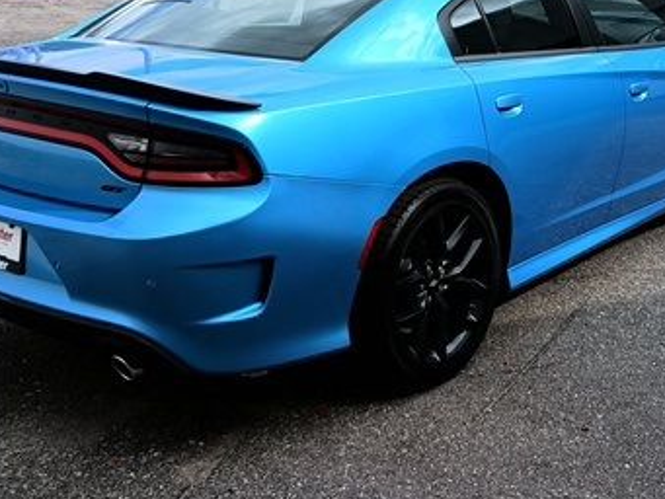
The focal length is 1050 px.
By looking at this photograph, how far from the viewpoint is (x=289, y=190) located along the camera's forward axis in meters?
3.06

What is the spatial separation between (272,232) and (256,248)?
2.5 inches

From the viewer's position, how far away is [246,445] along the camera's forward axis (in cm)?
341

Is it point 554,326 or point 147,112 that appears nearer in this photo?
point 147,112

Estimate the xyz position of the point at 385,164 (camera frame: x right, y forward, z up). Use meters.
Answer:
(0.17, 3.31, 0.27)

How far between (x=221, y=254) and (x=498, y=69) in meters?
1.44

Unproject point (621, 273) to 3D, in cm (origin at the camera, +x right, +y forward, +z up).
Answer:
(134, 483, -12)

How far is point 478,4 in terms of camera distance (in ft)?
13.0

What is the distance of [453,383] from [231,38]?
1500 mm

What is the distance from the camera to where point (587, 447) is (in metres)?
3.30

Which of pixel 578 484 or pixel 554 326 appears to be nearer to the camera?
pixel 578 484

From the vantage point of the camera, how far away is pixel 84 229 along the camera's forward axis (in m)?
3.08

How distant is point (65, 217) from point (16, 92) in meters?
0.46

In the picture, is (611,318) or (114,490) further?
(611,318)

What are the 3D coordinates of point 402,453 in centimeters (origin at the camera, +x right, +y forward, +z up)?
(22, 331, -63)

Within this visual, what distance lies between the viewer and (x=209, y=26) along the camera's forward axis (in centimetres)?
404

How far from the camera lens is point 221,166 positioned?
9.88 ft

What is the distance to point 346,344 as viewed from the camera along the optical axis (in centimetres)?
338

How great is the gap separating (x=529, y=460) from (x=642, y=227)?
86.2 inches

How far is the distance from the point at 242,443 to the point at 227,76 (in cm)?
116

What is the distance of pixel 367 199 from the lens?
3266 millimetres
